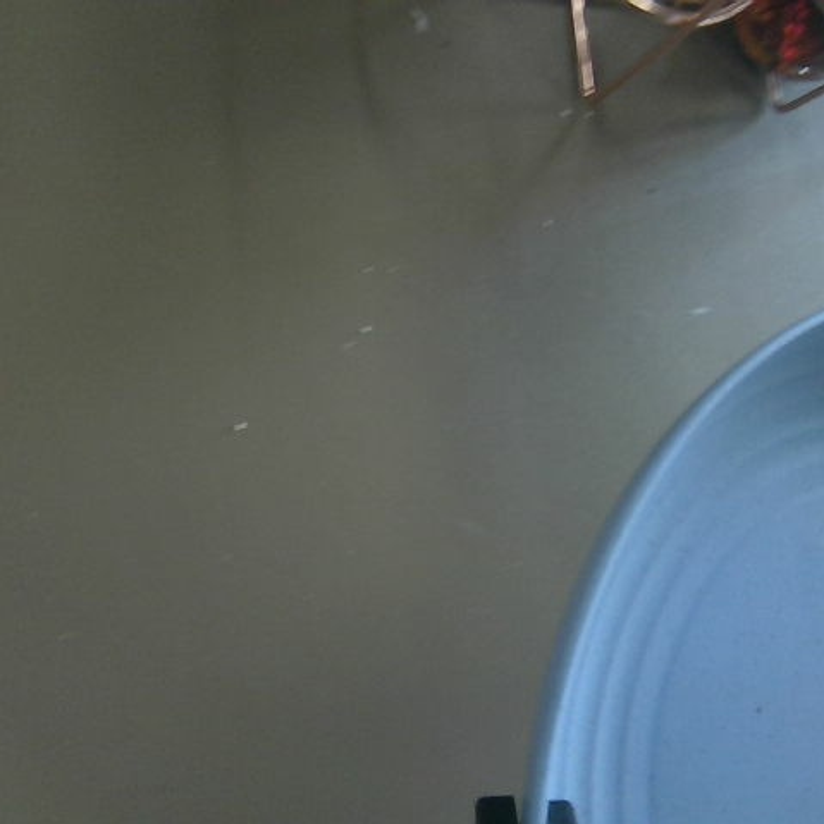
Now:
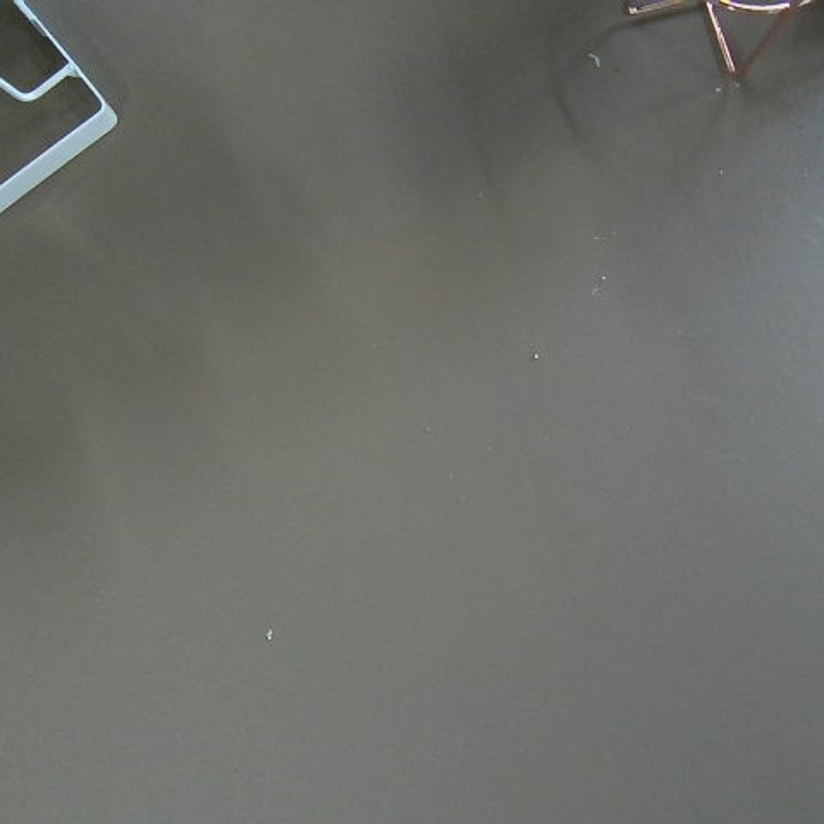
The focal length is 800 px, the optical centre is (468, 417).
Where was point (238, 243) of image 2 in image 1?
out of view
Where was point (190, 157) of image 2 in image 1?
out of view
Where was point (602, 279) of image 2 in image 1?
[368, 327]
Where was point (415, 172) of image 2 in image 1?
[113, 98]
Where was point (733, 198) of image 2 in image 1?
[556, 259]
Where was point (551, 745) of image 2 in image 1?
out of view
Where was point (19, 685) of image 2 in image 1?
out of view
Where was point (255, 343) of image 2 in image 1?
out of view
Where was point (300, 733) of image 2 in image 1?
out of view
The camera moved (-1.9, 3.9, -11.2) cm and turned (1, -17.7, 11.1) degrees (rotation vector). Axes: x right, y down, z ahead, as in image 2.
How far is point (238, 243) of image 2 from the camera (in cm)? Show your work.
Match in image 1: out of view, so can't triangulate
Depth ≈ 36.5 cm
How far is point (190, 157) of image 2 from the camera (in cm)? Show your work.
Match in image 1: out of view, so can't triangulate
Depth ≈ 36.8 cm
